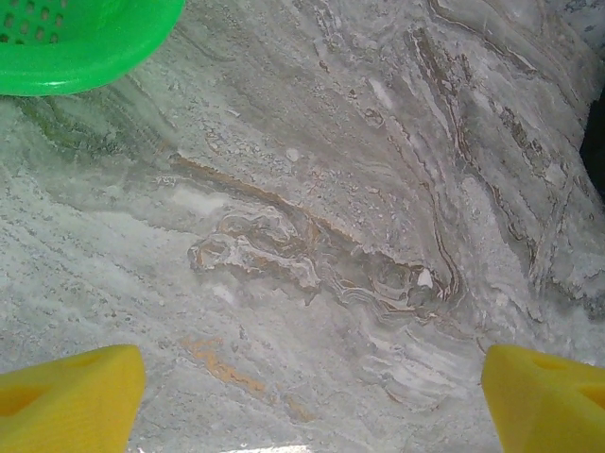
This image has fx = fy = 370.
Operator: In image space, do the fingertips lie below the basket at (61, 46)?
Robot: yes
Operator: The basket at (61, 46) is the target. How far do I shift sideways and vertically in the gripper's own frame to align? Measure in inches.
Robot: left: 3.4, up: 2.9
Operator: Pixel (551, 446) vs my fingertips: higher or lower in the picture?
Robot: lower
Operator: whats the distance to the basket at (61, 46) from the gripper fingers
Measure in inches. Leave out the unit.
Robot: 5.3
